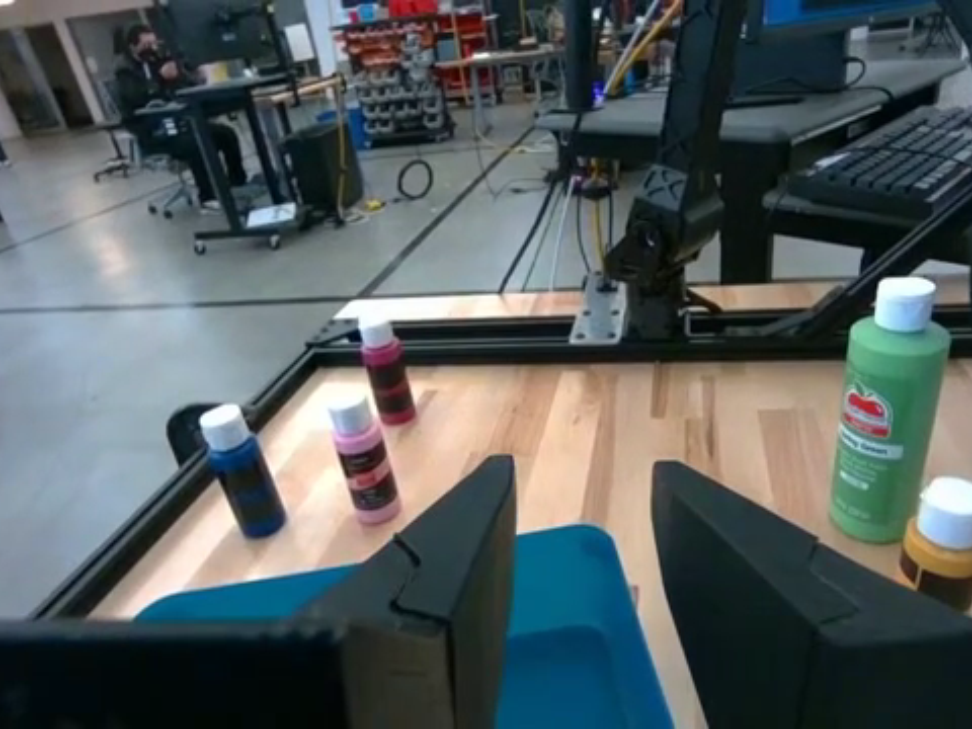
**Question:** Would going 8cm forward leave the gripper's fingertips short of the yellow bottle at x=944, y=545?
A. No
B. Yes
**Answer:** B. Yes

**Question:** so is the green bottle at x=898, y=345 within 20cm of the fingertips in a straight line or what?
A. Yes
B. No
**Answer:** B. No

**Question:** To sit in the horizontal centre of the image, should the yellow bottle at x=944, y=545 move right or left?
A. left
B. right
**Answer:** A. left

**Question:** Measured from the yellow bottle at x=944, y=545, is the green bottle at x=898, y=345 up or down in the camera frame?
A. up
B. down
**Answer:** A. up

